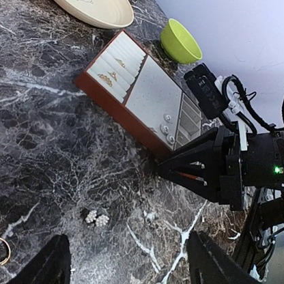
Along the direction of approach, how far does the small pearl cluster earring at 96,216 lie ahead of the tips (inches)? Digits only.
3.6
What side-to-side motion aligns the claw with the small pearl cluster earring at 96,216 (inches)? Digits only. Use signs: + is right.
-1.2
